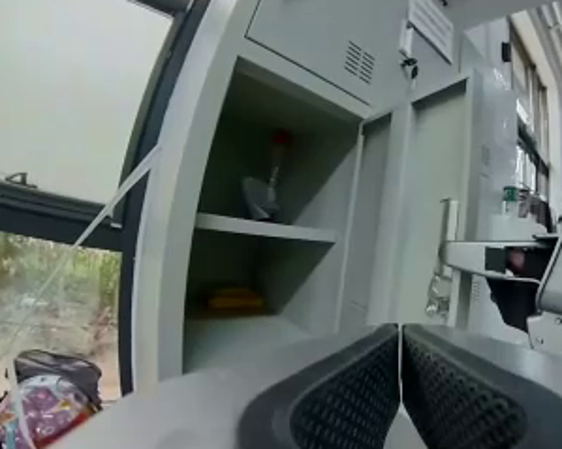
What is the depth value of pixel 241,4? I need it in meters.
0.347

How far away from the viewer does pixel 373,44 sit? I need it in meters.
0.463

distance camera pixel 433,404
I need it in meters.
0.077

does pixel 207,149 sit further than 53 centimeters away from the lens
No.

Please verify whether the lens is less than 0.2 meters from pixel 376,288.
No.

